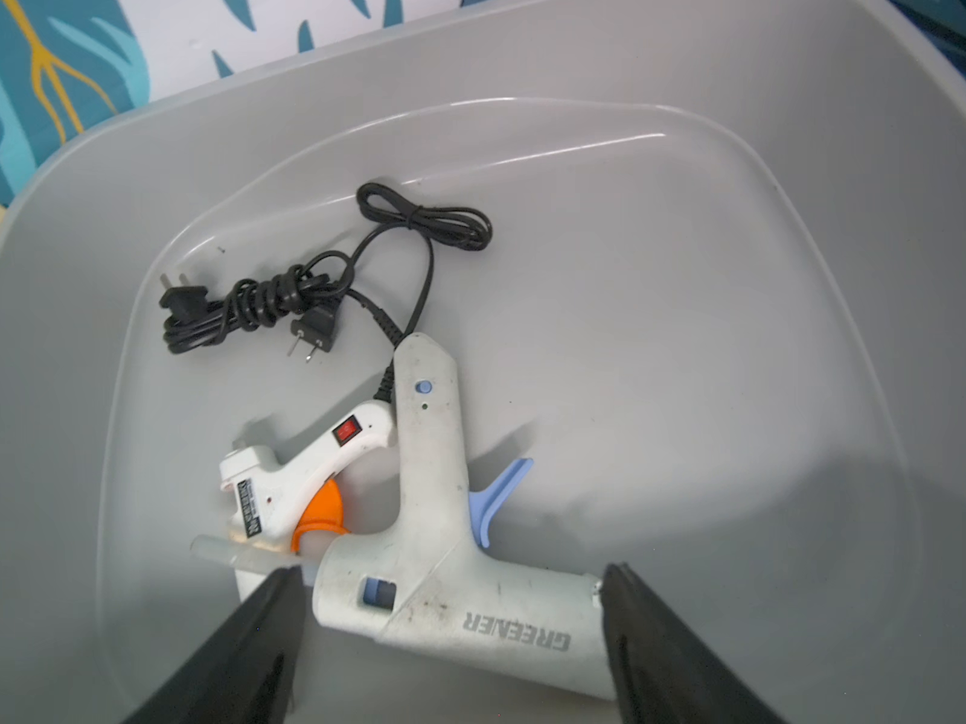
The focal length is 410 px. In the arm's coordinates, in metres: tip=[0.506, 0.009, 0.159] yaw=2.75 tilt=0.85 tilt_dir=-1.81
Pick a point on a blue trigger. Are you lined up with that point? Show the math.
Blue trigger: at (484, 508)
Where the gripper would land, going straight down: (489, 557)
Offset right in the image: about -0.002 m
Offset up in the image: about 0.020 m
Image right, in the arm's axes = (cos(yaw), sin(yaw)) = (cos(2.75), sin(2.75)) = (-0.924, 0.382)
Image up, in the arm's axes = (-sin(yaw), cos(yaw)) = (-0.382, -0.924)
Move = offset right * image right + offset up * image up = -0.002 * (-0.924, 0.382) + 0.020 * (-0.382, -0.924) = (-0.006, -0.019) m
Goal = tip + move = (0.506, 0.009) + (-0.006, -0.019) = (0.500, -0.010) m
Length of the move = sqrt((-0.006)^2 + (-0.019)^2) = 0.01992 m
Lined up (within 0.02 m)? 0.01992 < 0.02, so yes
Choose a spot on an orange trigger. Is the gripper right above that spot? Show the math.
Orange trigger: at (325, 507)
Where the gripper would land, going straight down: (489, 557)
Offset right in the image: about -0.092 m
Offset up in the image: about 0.021 m
Image right, in the arm's axes = (cos(yaw), sin(yaw)) = (cos(2.75), sin(2.75)) = (-0.924, 0.382)
Image up, in the arm's axes = (-sin(yaw), cos(yaw)) = (-0.382, -0.924)
Move = offset right * image right + offset up * image up = -0.092 * (-0.924, 0.382) + 0.021 * (-0.382, -0.924) = (0.077, -0.055) m
Goal = tip + move = (0.506, 0.009) + (0.077, -0.055) = (0.583, -0.046) m
Length of the move = sqrt(0.077^2 + (-0.055)^2) = 0.095 m
Lined up (within 0.02 m)? 0.095 >= 0.02, so no
